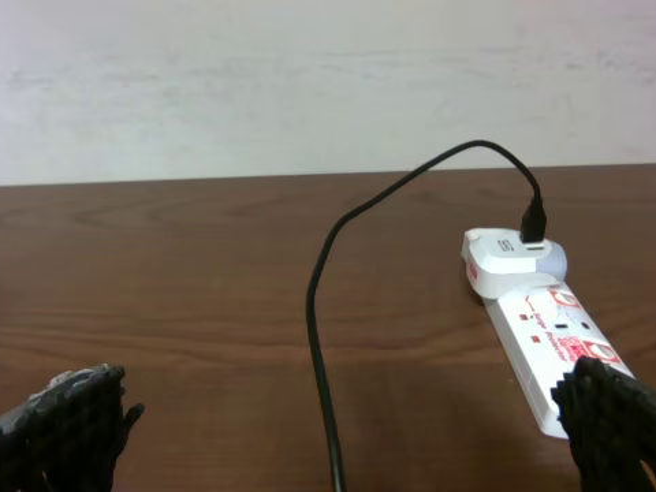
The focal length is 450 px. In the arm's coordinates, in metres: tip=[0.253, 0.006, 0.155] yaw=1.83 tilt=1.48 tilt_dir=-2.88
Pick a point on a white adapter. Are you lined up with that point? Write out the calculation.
White adapter: at (548, 332)
Spot straight below the gripper: below the picture
Offset right in the picture ≈ 0.135 m
Offset up in the picture ≈ 0.164 m
Picture right, in the arm's axes = (cos(yaw), sin(yaw)) = (cos(1.83), sin(1.83)) = (-0.256, 0.967)
Picture up, in the arm's axes = (-sin(yaw), cos(yaw)) = (-0.967, -0.256)
Move = offset right * picture right + offset up * picture up = 0.135 * (-0.256, 0.967) + 0.164 * (-0.967, -0.256) = (-0.193, 0.089) m
New position = tip + move = (0.253, 0.006) + (-0.193, 0.089) = (0.060, 0.095) m
Length of the move = sqrt((-0.193)^2 + 0.089^2) = 0.213 m
Lined up (within 0.02 m)? 0.213 >= 0.02, so no
